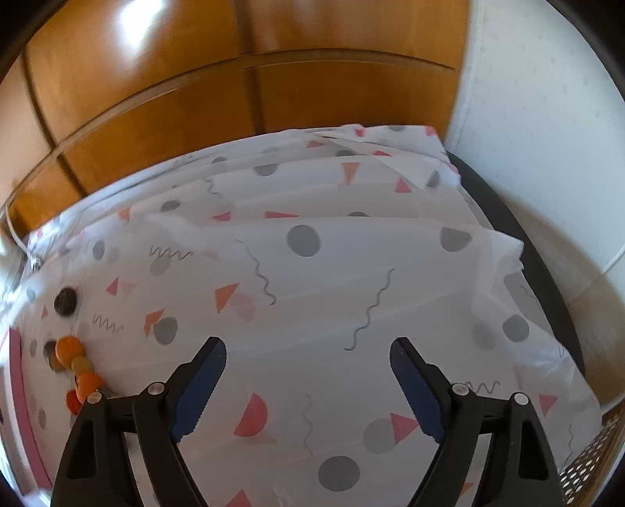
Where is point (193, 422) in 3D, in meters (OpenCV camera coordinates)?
(-0.041, 0.054, 0.067)

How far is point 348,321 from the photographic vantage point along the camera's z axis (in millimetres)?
198

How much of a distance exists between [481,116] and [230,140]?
462 millimetres

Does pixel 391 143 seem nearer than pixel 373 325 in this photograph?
No

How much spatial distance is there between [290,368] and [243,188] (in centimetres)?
20.9

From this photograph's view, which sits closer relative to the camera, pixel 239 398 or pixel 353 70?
pixel 239 398

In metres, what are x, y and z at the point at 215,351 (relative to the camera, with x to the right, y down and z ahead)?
(-0.040, 0.035, 0.096)

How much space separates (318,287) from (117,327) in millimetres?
227

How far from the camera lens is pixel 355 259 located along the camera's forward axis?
0.210 meters

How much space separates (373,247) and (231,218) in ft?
0.499

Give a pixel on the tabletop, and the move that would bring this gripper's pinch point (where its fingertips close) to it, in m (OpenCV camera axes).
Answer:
(312, 273), offset (0.004, -0.035, 0.092)

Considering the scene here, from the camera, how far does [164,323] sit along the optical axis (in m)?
0.204

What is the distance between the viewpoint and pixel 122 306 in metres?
0.215

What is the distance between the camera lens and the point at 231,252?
0.241 metres

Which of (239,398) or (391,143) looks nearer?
(239,398)

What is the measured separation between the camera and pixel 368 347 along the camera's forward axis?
186mm

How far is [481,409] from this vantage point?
0.051 m

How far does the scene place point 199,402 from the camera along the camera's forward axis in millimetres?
75
